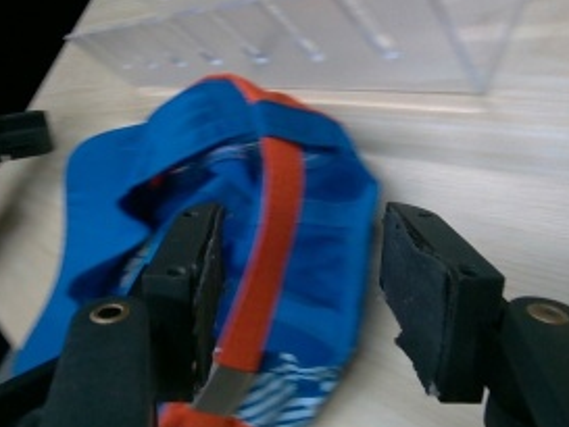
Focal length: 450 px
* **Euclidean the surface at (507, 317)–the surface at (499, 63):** 14.9 centimetres
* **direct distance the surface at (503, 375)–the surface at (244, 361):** 9.1 centimetres
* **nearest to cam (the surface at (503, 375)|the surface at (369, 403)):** The surface at (503, 375)
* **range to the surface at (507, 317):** 7.0 centimetres
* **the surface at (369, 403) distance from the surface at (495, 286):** 10.8 centimetres
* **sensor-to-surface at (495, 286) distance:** 7.1 centimetres
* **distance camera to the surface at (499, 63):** 18.6 centimetres
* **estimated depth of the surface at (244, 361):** 14.5 centimetres
